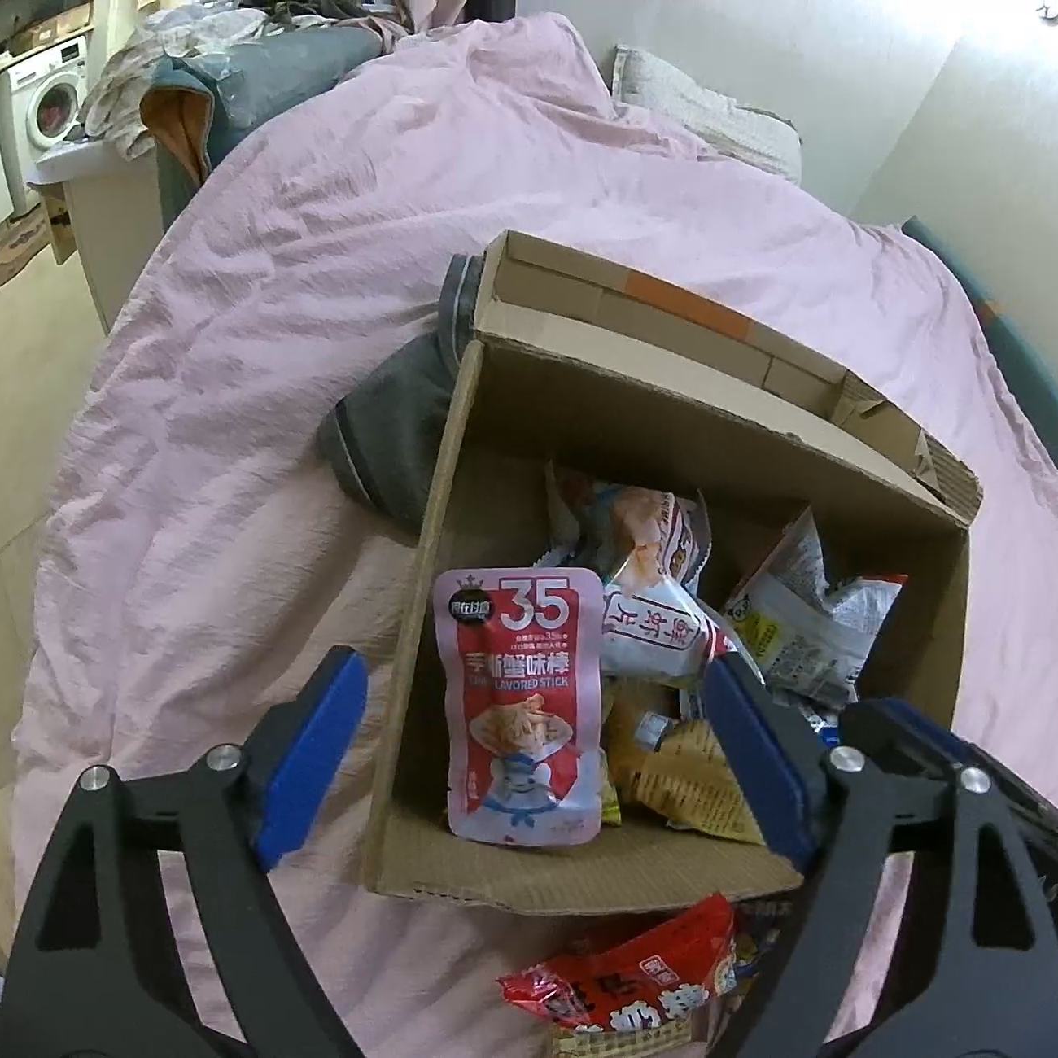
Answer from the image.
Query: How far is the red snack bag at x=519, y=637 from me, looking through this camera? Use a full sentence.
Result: From the lens, the red snack bag at x=519, y=637 is about 168 millimeters away.
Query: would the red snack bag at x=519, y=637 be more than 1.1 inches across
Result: yes
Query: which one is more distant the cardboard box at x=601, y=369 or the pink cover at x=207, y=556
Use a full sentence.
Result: Between the cardboard box at x=601, y=369 and the pink cover at x=207, y=556, the more distant from the lens is the pink cover.
